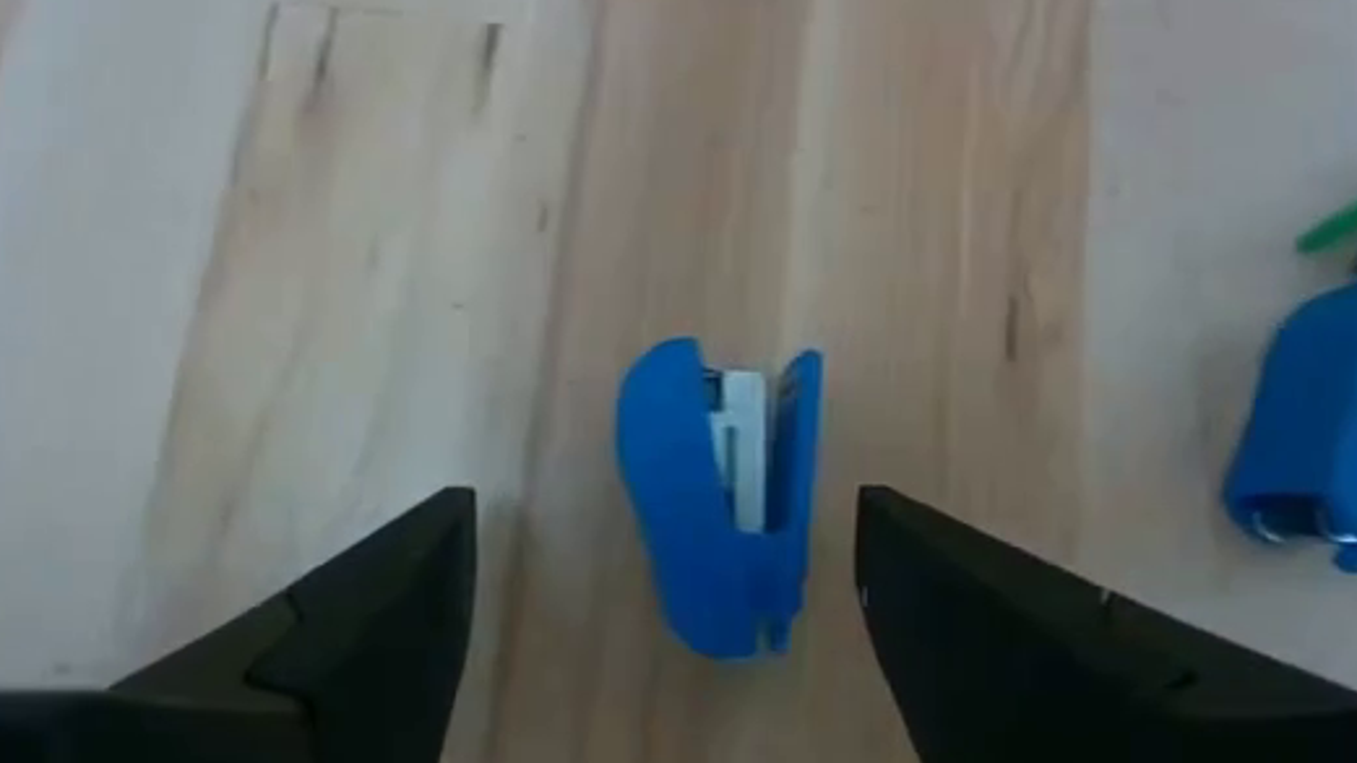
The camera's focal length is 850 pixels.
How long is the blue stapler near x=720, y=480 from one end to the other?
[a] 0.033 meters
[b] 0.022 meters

a

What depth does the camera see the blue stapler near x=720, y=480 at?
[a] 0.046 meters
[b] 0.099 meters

b

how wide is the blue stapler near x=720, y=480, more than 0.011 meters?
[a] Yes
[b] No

a

